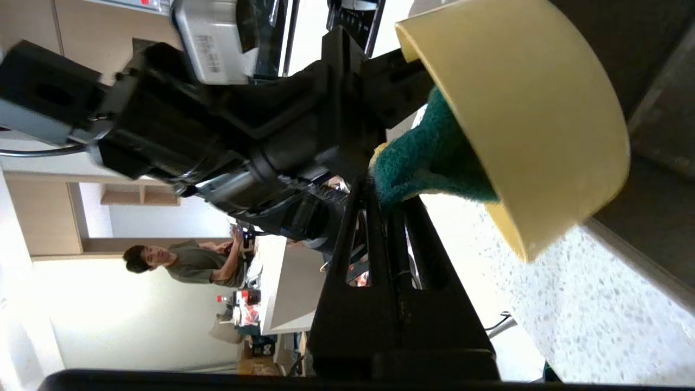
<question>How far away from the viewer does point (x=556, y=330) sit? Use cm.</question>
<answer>24.7 cm</answer>
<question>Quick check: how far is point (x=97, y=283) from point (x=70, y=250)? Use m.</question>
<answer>0.434 m</answer>
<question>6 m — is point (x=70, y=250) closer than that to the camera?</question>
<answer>yes</answer>
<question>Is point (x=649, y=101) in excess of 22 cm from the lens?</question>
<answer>yes</answer>
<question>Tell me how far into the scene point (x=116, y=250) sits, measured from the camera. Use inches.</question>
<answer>129.8 in</answer>
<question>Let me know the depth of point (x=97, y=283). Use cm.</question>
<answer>331.1 cm</answer>
